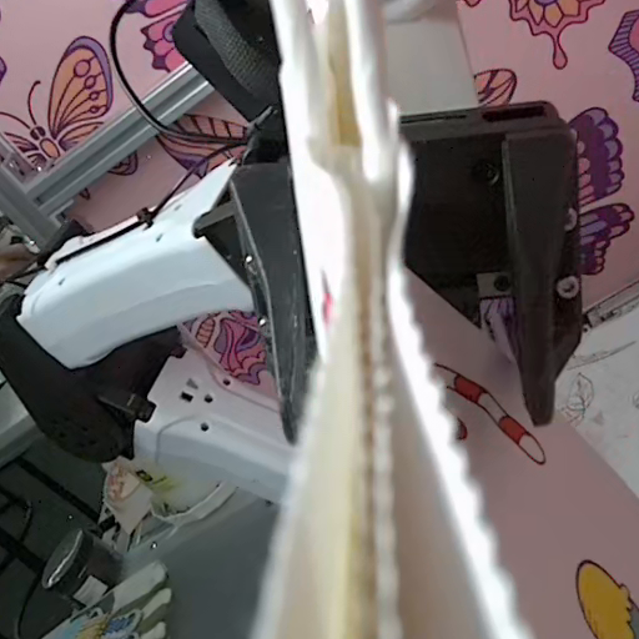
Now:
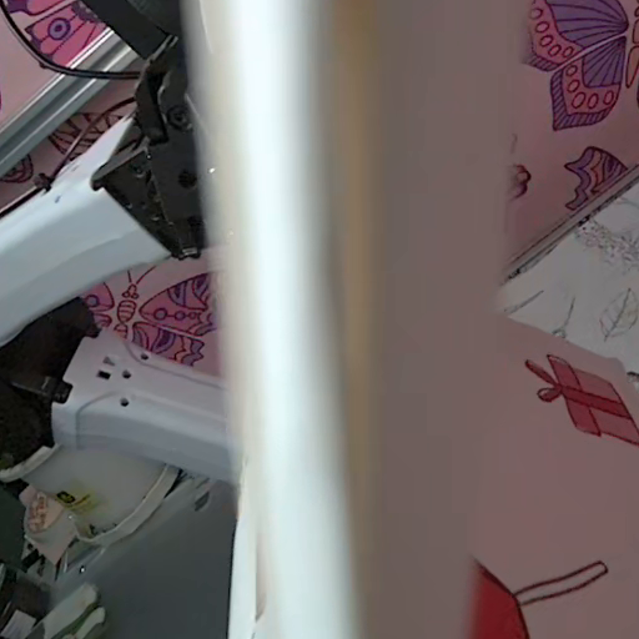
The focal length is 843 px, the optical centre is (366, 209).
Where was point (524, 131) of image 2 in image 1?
[632, 170]
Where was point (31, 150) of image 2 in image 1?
[138, 147]
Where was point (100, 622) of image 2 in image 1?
[166, 602]
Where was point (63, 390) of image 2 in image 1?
[146, 408]
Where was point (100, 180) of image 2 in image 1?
[200, 229]
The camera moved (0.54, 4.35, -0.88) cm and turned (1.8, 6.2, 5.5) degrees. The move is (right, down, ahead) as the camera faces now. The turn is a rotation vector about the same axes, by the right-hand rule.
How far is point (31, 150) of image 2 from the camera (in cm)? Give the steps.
In image 1: (138, 147)
Lens distortion: small
Without the rotation = (138, 147) rotated by (-1.8, -6.2, -5.5) degrees = (33, 199)
Disparity in y = 199 - 150 = 49 px
Pixels from centre = 199 - 209 = -10 px
Depth = (focal length * move down - pixels from centre * move ahead) / disparity = (843 * 4.35 - (-10) * (-0.88)) / 49 = (3667.05 - 8.8) / 49 = 3658.25 / 49 = 74.7 cm
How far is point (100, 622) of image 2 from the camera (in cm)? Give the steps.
In image 1: (166, 602)
Lens distortion: small, but non-square pixels can throw off triangulation
Depth by eye ≈ 84.2 cm
